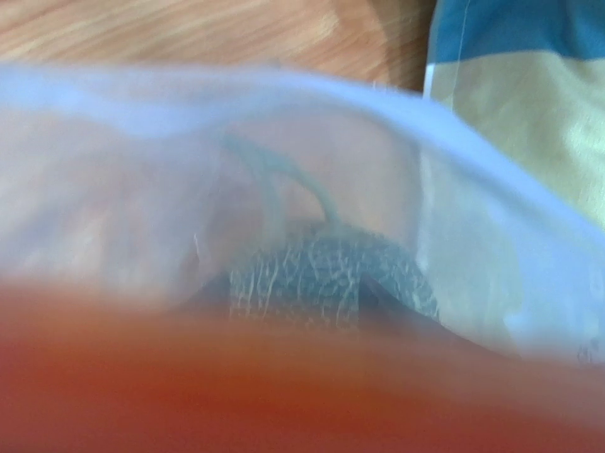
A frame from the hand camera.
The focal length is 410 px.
[request] If you measured straight from the spot at pixel (300, 36) to the spot at pixel (29, 64) with a ruler, what would you get?
A) 26.8 cm B) 15.1 cm
[reply] B
[request] How far is the spot at pixel (40, 295) from me, looking through this camera?
A) 20.5 cm B) 87.9 cm C) 42.4 cm
[reply] A
[request] quick check: the spot at pixel (67, 42) or the spot at pixel (277, 162) closer to cam?
A) the spot at pixel (67, 42) B) the spot at pixel (277, 162)
[reply] A
[request] In this picture, how far from the camera is the spot at pixel (154, 178)?
A) 22.6 cm B) 49.5 cm C) 33.4 cm
[reply] A
[request] Depth-wise, the spot at pixel (493, 136) or the spot at pixel (29, 64): which comes first?
A) the spot at pixel (493, 136) B) the spot at pixel (29, 64)
[reply] B
[request] Depth estimate for the spot at pixel (300, 36), please.
A) 8.9 cm B) 12.7 cm C) 18.0 cm D) 25.7 cm
[reply] D
[request] Give the 3D distance separating the spot at pixel (67, 42) and the spot at pixel (40, 295).
A) 12.8 cm B) 7.8 cm
[reply] A
